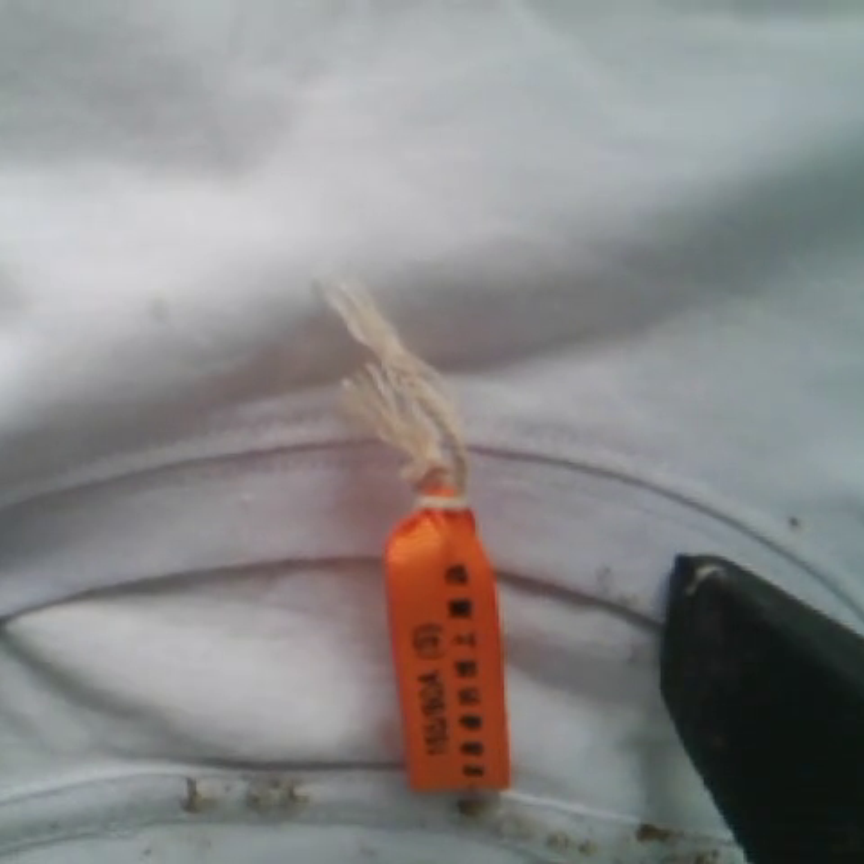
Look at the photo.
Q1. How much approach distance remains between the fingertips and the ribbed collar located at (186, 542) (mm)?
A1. 6 mm

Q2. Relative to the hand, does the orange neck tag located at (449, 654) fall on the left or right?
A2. Right

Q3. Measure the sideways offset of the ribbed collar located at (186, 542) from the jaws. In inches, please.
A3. 0.7 in left

